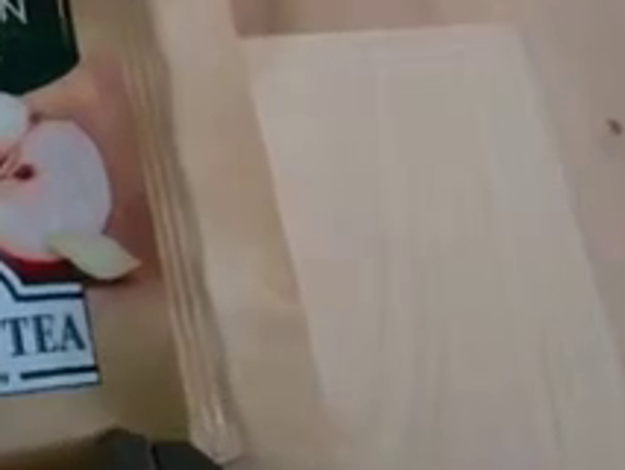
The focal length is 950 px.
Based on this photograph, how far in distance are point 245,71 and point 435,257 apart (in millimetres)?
32

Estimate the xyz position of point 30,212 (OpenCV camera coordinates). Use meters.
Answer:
(-0.029, -0.002, 0.095)

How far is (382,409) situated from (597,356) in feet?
0.098

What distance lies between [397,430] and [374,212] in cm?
2.6

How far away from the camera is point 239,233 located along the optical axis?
0.109 m

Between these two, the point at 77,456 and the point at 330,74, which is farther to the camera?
the point at 330,74

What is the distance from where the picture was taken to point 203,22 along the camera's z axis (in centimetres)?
11.6

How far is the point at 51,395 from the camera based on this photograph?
0.090 m

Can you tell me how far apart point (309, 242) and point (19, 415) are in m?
0.041

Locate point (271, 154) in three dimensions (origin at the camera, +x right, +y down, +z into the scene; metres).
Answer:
(-0.005, -0.009, 0.115)

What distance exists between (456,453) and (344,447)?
0.014 m

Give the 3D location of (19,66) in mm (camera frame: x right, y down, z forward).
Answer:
(-30, -18, 97)

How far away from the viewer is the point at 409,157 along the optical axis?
12.3cm

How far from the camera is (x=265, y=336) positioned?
0.350 ft

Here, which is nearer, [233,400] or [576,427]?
[233,400]

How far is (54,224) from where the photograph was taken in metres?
0.096

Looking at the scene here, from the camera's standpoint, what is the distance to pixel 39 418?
3.48 inches

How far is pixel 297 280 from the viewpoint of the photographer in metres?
0.111

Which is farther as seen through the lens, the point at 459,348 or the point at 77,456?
the point at 459,348

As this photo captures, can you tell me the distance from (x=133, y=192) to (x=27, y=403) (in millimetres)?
27

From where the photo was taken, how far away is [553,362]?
0.404 feet
